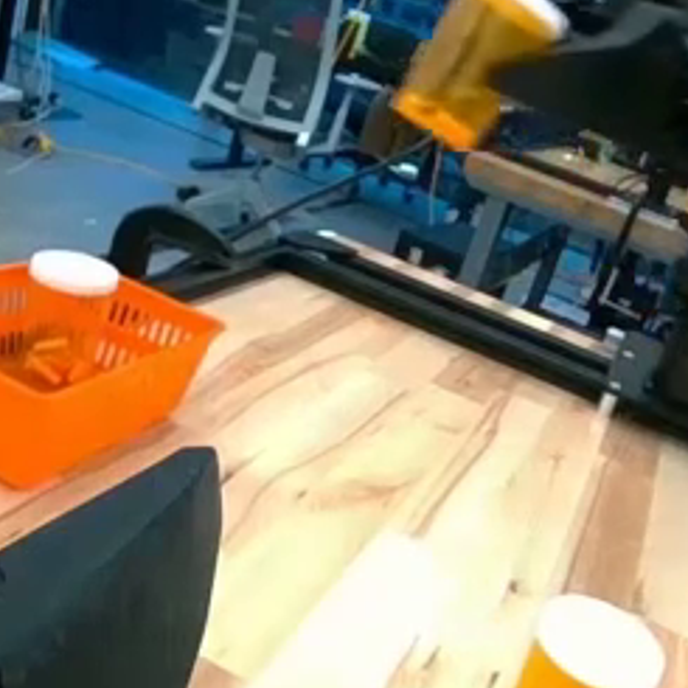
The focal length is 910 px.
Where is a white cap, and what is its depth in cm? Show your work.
Location: (71, 273)
Edges: (31, 264), (116, 281)
Apparent size = √((116 - 31)² + (281 - 264)²) = 87 px
True size ≈ 4.4 cm
Depth = focal length · true size / apparent size = 910 · 4.4 / 87 = 46.0 cm
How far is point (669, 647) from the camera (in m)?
0.45
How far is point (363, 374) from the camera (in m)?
0.66
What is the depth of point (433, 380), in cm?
69.0
